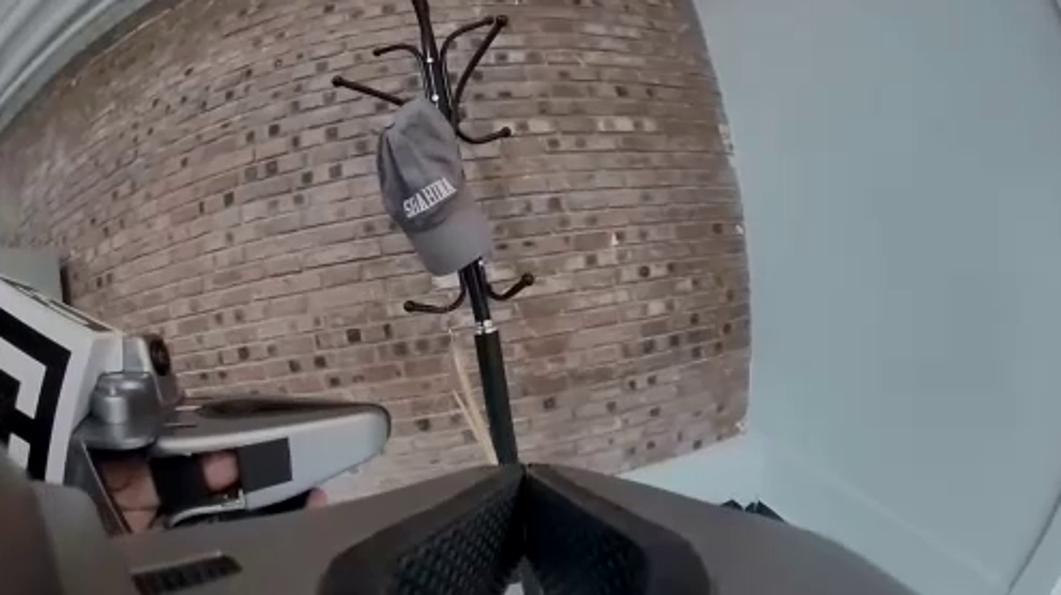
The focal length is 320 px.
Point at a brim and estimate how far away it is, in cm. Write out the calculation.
Pixel: (460, 239)
Endpoints: (422, 257), (484, 215)
Size in the image = √((484 - 422)² + (257 - 215)²) = 75 px
True size ≈ 11.8 cm
Depth = focal length · true size / size in the image = 320 · 11.8 / 75 = 50.3 cm
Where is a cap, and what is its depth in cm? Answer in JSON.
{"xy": [428, 196], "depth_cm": 44.7}
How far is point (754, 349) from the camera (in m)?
1.091
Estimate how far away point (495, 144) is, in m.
0.884
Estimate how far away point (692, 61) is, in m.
0.967
